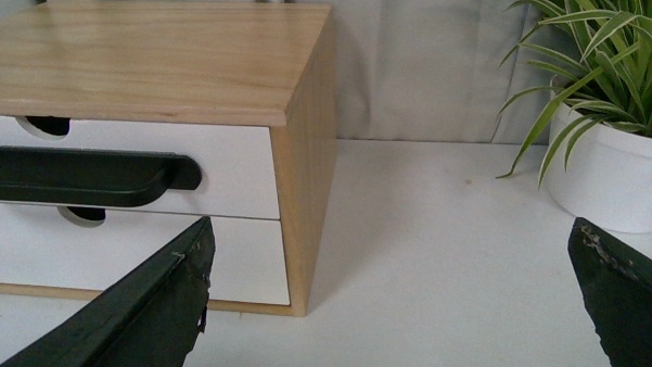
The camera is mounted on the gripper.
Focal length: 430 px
- What side-to-side motion aligns the claw with the drawer at 234,168? Answer in m. No need to be exact.
- 0.09 m left
- What forward distance along the gripper's axis separates the fingertips from the drawer at 234,168? Answer in m. No need to be exact.
- approximately 0.17 m
